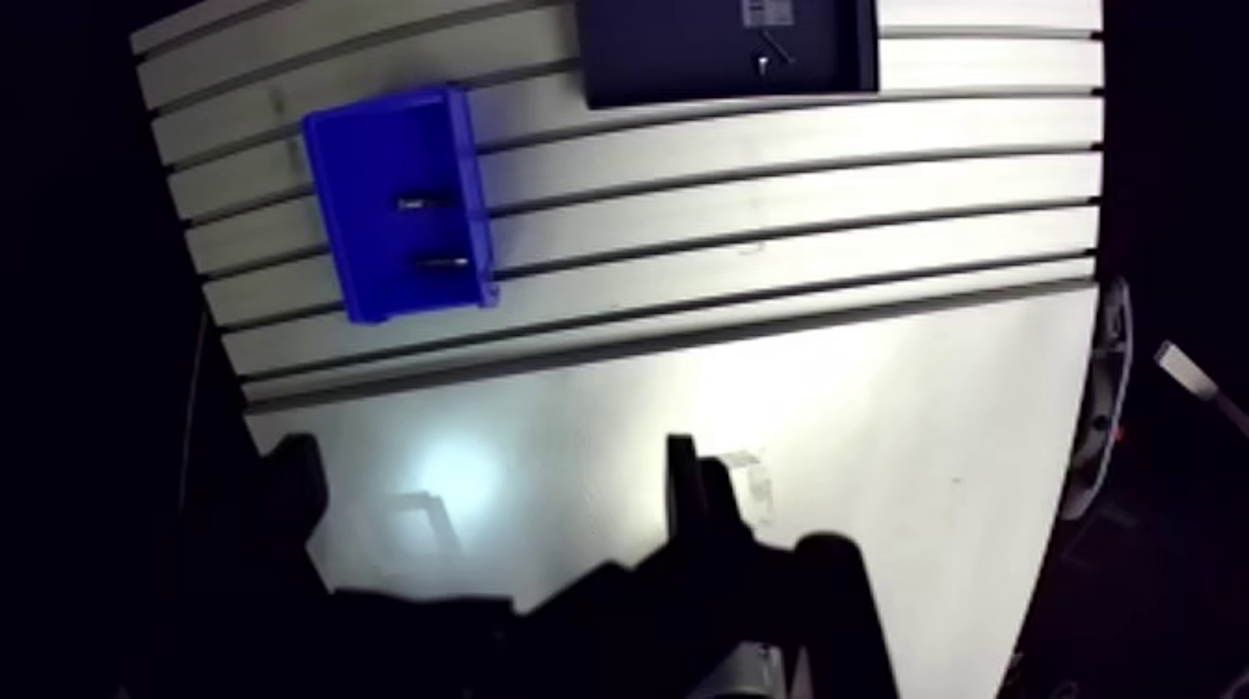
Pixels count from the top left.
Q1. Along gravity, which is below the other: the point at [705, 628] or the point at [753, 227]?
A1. The point at [753, 227] is lower.

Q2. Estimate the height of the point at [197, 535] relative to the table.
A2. It's 43.1 cm up.

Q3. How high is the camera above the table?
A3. It's 52.3 cm up.

